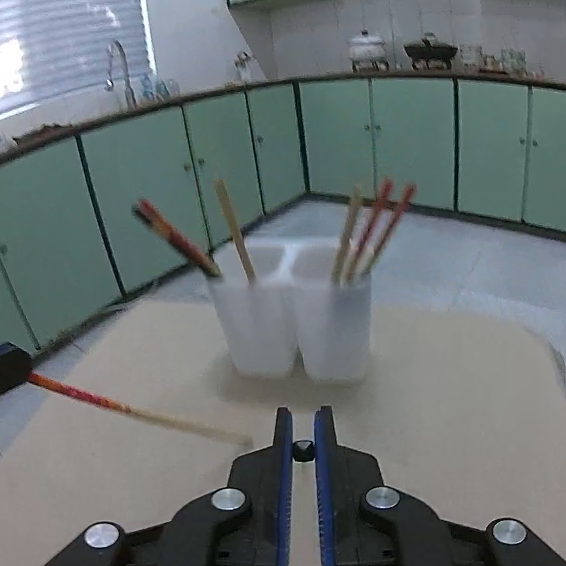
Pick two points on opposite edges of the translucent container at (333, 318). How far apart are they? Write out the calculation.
Real size ≈ 13.7 cm
Edges: (328, 241), (335, 381)
Size in pixels = √((335 − 328)² + (381 − 241)²) = 140 px
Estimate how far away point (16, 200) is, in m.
1.110
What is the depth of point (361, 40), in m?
1.970
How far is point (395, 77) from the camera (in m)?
1.807
